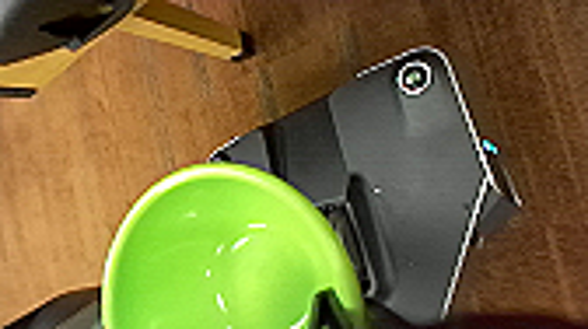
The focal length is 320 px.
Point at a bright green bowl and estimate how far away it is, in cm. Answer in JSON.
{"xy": [222, 257], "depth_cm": 16.8}
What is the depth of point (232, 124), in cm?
116.8
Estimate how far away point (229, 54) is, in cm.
101.4
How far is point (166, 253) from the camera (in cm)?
15.7
